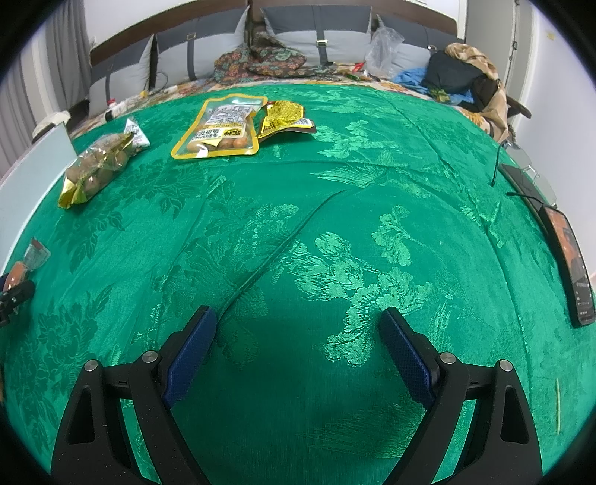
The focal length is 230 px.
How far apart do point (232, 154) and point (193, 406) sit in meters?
0.22

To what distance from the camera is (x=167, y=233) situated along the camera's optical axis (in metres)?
0.16

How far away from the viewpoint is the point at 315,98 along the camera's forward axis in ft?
1.13

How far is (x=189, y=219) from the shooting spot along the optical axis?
165 millimetres

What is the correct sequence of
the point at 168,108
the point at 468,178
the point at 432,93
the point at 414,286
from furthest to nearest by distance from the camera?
the point at 432,93 → the point at 168,108 → the point at 468,178 → the point at 414,286

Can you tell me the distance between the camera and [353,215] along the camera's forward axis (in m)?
0.16

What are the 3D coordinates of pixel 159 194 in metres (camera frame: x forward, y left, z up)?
(0.188, 0.129, 0.051)

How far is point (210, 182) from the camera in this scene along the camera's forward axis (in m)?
0.19

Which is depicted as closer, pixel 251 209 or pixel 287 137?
pixel 251 209

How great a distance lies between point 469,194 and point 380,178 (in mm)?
105

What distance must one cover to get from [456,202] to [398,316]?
0.488 ft

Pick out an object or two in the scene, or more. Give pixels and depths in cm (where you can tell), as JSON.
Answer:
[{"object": "phone", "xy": [570, 265]}, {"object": "crumpled yellow wrapper", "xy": [284, 115], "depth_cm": 25.4}, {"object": "yellow-edged pouch", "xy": [220, 128], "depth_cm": 22.1}]

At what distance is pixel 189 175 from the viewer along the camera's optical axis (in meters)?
0.20

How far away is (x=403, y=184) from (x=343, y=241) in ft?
0.31

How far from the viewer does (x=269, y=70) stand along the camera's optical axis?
741 millimetres

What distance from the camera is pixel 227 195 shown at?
18.0 cm

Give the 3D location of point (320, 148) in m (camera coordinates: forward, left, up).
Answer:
(0.226, -0.027, 0.105)

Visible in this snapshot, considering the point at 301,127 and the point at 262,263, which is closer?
the point at 262,263
